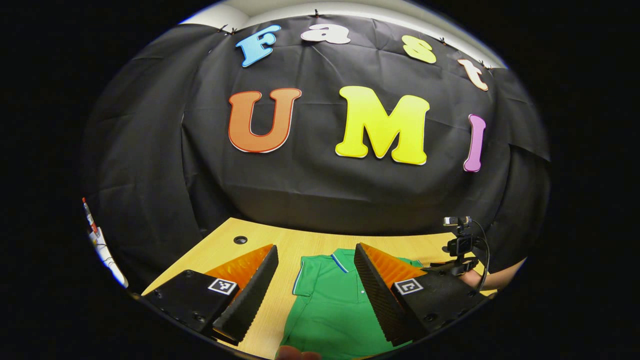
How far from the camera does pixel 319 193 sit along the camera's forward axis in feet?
1.839

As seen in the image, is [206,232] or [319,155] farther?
[206,232]

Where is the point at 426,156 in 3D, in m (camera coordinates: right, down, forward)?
(0.382, -0.109, 0.480)

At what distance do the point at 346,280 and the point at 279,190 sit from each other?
410mm

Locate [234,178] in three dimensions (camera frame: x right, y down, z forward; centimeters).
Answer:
(-34.2, -1.9, 57.7)

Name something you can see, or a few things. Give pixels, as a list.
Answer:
- stand [460, 244]

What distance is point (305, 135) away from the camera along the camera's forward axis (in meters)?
0.532

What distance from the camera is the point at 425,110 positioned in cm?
43.8

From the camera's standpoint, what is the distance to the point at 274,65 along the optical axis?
479 mm

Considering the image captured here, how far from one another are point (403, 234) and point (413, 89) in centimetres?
66.7

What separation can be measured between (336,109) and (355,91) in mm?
107

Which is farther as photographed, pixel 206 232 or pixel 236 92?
pixel 206 232

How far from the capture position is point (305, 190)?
1.850 feet

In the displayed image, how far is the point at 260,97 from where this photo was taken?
513 millimetres

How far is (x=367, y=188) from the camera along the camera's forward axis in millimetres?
537

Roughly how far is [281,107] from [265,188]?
34.9 cm

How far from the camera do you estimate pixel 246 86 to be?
504 millimetres
